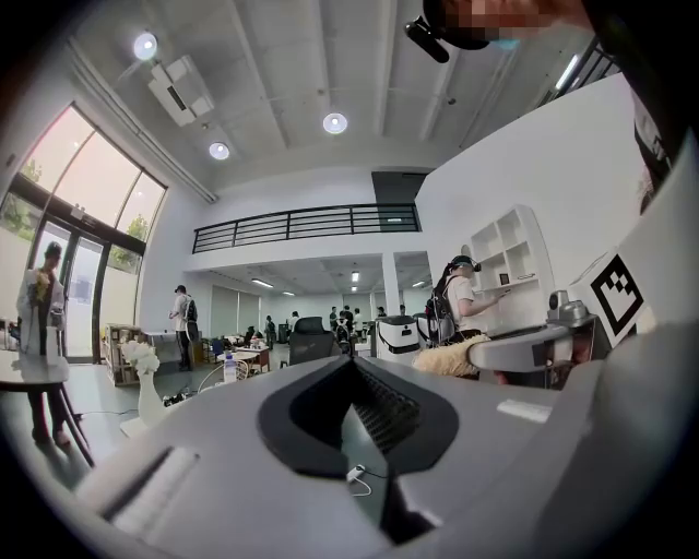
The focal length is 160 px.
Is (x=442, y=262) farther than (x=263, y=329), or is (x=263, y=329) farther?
(x=263, y=329)

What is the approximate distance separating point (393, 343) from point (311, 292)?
16.647 feet

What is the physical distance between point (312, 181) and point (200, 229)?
354.6cm

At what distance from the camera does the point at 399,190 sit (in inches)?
197.53

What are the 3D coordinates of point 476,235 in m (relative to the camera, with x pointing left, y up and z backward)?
(-1.512, 0.480, -1.614)

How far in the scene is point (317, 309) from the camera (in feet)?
21.595

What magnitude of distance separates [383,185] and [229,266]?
16.890 ft

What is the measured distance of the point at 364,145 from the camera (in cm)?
406.2

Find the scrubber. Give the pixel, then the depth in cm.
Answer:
(449, 358), 14.8 cm

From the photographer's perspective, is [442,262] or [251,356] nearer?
[251,356]

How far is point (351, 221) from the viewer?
369.8 centimetres

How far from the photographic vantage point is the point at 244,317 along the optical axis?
5.993 m

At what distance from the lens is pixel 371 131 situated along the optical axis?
389.9 centimetres

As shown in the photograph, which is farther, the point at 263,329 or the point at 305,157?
the point at 263,329

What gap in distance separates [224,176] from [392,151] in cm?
523.8

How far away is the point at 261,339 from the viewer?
6005 millimetres

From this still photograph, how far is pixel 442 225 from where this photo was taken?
2659mm

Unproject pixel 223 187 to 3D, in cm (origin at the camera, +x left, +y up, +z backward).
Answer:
(380.3, 273.2, -398.6)
